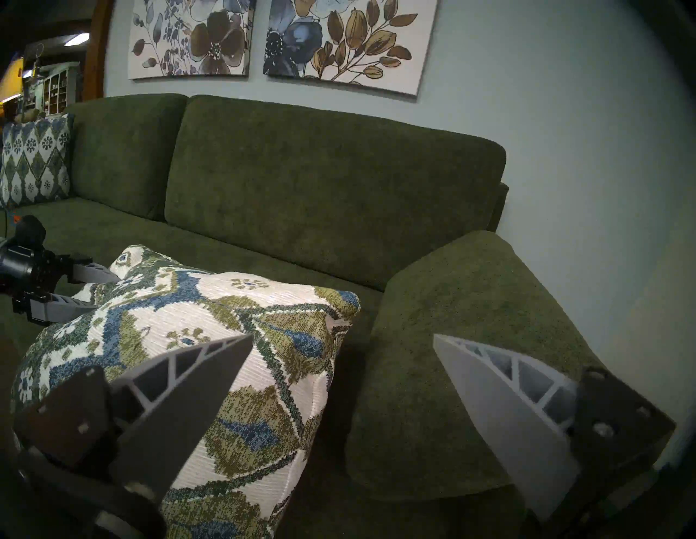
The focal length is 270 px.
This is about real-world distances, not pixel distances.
Q: distance point (138, 119) and point (559, 149)
A: 1.495 m or so.
Q: What depth does the camera see point (138, 119) at?
A: About 0.793 m from the camera.
Q: what depth is point (294, 13) at
A: It's about 0.824 m away.
Q: what is distance between point (378, 517) and point (235, 362)
A: Just about 0.321 m.
Q: How far is point (205, 355) to point (294, 13)?
A: About 1.231 m.
Q: Tell me the distance between the camera and point (117, 148).
A: Approximately 0.816 m.
Q: Give me the range from the camera to point (205, 355).
A: Close to 0.081 m.
Q: camera to point (559, 149) distance pls
A: Close to 0.810 m.
